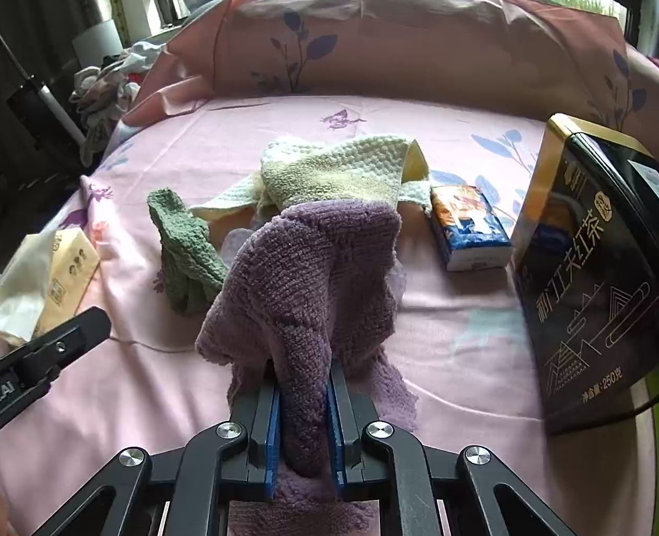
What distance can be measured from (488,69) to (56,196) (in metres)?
1.605

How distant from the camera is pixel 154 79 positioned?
45.4 cm

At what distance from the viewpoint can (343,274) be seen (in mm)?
114

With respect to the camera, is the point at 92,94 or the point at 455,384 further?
the point at 92,94

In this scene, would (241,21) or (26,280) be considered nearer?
(26,280)

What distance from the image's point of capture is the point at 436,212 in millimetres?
229

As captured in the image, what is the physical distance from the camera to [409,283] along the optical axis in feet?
0.710

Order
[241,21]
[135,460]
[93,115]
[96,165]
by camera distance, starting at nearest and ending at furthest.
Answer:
[135,460] → [241,21] → [93,115] → [96,165]

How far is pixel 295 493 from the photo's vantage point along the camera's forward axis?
94 mm

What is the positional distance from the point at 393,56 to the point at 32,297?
21.33 inches

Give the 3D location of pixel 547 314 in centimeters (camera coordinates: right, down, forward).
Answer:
(12.9, 2.5, 15.7)

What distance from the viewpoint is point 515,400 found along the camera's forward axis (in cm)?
15.6

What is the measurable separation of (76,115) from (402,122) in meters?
1.272

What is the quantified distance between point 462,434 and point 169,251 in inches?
8.13

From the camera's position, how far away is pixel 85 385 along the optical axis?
0.173 metres

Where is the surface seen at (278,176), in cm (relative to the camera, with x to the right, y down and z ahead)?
(-3.3, -6.1, 20.5)

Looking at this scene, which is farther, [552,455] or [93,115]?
[93,115]

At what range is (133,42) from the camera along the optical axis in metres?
0.852

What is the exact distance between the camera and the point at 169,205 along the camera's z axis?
20.8cm

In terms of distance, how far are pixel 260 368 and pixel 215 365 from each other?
0.295 ft

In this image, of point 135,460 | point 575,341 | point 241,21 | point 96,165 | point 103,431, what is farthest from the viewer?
point 96,165

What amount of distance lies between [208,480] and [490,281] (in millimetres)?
215

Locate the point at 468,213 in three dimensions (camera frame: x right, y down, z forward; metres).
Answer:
(0.102, -0.040, 0.220)
